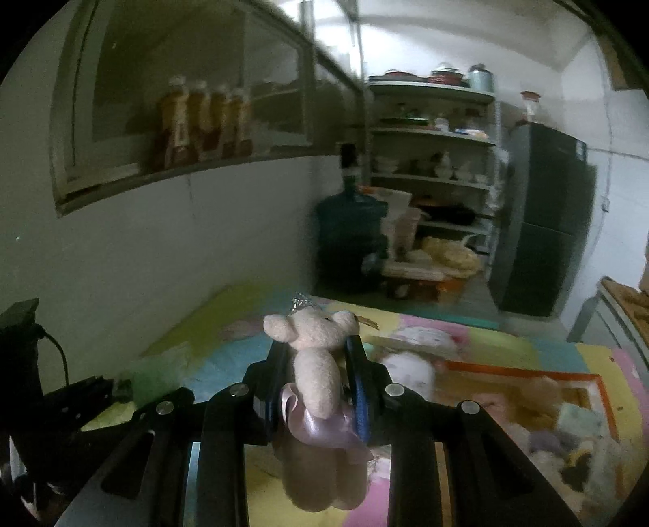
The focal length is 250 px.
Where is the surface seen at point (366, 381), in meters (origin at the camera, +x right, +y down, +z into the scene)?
(0.016, 0.036, 0.079)

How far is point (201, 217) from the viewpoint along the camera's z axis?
1.475 feet

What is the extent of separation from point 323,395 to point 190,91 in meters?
0.520

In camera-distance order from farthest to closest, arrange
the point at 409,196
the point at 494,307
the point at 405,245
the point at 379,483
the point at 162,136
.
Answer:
the point at 405,245, the point at 409,196, the point at 494,307, the point at 162,136, the point at 379,483

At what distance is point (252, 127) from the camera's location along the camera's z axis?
1.743 ft

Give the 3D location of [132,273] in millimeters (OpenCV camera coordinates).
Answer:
(-299, -6, 318)

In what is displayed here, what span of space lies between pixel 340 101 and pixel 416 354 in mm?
1749

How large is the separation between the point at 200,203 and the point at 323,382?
1.522ft

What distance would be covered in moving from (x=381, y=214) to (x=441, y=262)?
44.4cm

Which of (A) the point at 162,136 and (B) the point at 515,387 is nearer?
(B) the point at 515,387

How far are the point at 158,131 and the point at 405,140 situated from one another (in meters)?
1.909

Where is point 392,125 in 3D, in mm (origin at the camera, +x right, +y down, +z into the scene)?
(543, -1123, 1555)

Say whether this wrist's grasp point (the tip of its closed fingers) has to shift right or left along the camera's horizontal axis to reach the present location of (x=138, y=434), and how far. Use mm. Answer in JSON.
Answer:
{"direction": "left", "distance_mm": 51}

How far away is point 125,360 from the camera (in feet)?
1.000

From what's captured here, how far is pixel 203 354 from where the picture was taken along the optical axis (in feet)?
1.136

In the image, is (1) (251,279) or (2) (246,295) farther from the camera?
(1) (251,279)

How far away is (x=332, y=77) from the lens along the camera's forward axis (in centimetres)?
124.5

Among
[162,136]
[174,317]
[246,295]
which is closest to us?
[162,136]

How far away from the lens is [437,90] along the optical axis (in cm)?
132.9

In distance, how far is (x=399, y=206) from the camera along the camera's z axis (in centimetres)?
119.8

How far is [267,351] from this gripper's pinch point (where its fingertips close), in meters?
0.250

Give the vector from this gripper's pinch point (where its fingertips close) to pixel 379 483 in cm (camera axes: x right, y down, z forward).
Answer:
(5.7, 16.2, 4.5)

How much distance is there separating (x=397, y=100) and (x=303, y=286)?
180.1 centimetres

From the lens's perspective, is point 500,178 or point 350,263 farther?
point 500,178

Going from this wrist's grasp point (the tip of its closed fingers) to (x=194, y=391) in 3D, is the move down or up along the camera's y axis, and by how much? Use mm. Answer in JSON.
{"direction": "down", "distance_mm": 119}

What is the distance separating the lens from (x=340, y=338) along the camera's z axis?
0.111 m

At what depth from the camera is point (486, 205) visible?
1592 millimetres
